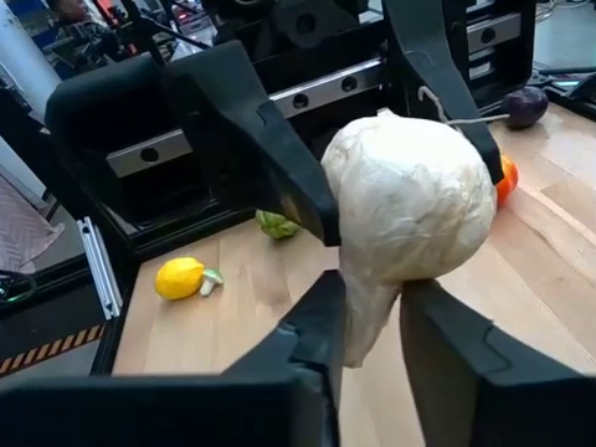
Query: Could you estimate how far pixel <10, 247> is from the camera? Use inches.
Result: 111.2in, roughly.
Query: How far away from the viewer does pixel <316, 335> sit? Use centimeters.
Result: Maybe 7.0cm.
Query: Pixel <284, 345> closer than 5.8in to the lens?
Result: yep
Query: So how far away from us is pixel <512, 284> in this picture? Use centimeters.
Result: Approximately 38.4cm.
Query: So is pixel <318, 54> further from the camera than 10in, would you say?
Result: nope
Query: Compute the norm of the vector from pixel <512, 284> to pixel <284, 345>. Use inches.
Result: Estimated: 15.2in.
